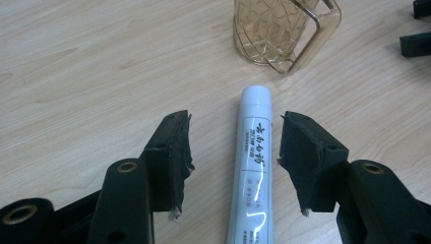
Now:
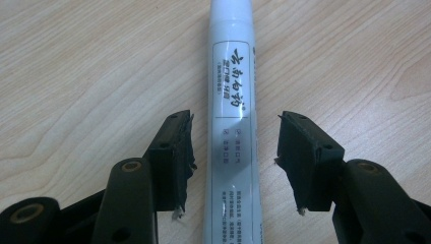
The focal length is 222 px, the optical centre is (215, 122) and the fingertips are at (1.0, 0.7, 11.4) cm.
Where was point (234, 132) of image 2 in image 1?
[256, 182]
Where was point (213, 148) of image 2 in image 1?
[239, 194]
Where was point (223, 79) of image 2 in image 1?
[249, 143]
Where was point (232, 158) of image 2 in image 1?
[253, 203]
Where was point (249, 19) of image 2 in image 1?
[269, 104]
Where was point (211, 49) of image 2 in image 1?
[242, 121]
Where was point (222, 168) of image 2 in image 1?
[244, 210]
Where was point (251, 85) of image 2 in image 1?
[269, 149]
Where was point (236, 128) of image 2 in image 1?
[257, 179]
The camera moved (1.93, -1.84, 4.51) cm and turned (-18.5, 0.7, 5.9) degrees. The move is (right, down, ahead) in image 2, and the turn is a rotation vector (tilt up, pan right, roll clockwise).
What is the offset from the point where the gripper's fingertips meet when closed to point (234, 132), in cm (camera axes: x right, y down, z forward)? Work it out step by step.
Match in image 1: (256, 182)
Lens distortion: small
Corrected for the turn = (256, 182) rotated by (18.5, -0.7, -5.9) degrees = (254, 105)
Parallax in y = 105 - 132 = -27 px
Pixels from centre = 105 - 122 = -17 px
Depth = (focal length · move down - pixels from centre · move ahead) / parallax = (222 · (-1.84) - (-17) · 4.51) / (-27) = (-408.48 - (-76.67)) / (-27) = -331.81 / (-27) = 12.3 cm
Right of the camera = (x - centre x) · depth / focal length = (234 - 215) · 12.3 / 222 = 1.1 cm
Down from the camera = (y - centre y) · depth / focal length = (132 - 122) · 12.3 / 222 = 0.6 cm
Offset = (right, down, depth) - fingertips = (1.1, 0.6, 12.3) - (1.0, 0.7, 11.4) = (0.1, -0.1, 0.9) cm
If I closed now, would that point be between the fingertips? maybe
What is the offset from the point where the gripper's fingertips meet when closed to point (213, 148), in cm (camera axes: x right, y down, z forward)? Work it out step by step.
Match in image 1: (239, 194)
Lens distortion: small
Corrected for the turn = (239, 194) rotated by (18.5, -0.7, -5.9) degrees = (238, 117)
Parallax in y = 117 - 148 = -31 px
Pixels from centre = 117 - 122 = -5 px
Depth = (focal length · move down - pixels from centre · move ahead) / parallax = (222 · (-1.84) - (-5) · 4.51) / (-31) = (-408.48 - (-22.55)) / (-31) = -385.93 / (-31) = 12.4 cm
Right of the camera = (x - centre x) · depth / focal length = (213 - 215) · 12.4 / 222 = -0.1 cm
Down from the camera = (y - centre y) · depth / focal length = (148 - 122) · 12.4 / 222 = 1.5 cm
Offset = (right, down, depth) - fingertips = (-0.1, 1.5, 12.4) - (1.0, 0.7, 11.4) = (-1.1, 0.8, 1.0) cm
If I closed now, would that point be between the fingertips? maybe
